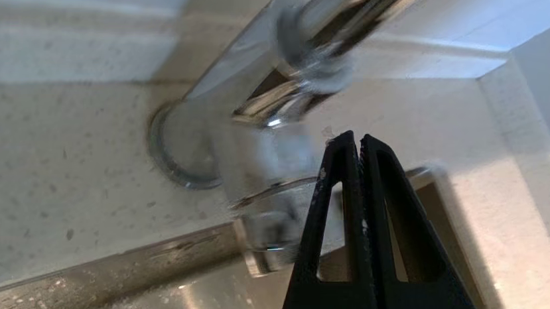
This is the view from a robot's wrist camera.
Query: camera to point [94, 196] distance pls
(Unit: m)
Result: ~0.217 m
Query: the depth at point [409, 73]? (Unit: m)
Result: ~0.416 m
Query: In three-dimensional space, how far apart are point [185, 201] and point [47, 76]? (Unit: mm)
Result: ~90 mm
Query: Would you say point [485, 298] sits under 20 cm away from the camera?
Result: no
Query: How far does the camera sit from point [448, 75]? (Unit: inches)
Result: ~18.5 in
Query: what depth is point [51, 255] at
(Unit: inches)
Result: ~7.9 in
